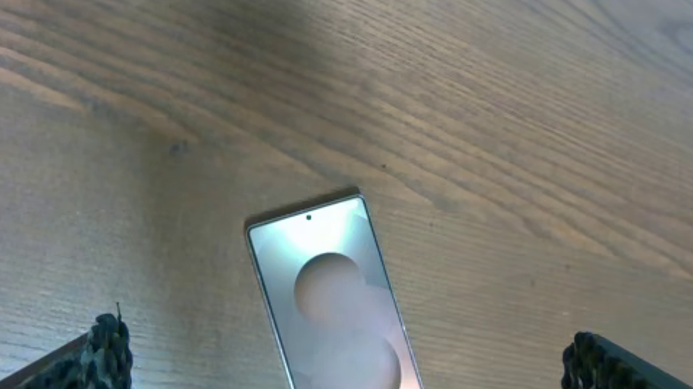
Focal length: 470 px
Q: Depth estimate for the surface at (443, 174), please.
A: ~33.9 cm
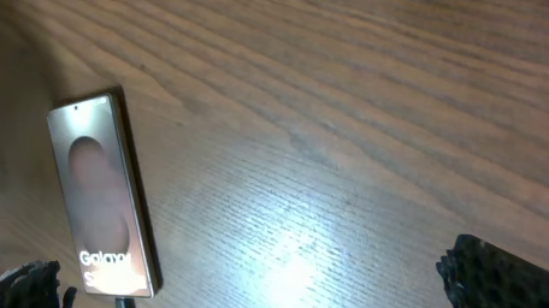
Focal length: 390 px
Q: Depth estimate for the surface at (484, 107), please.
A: ~21.6 cm
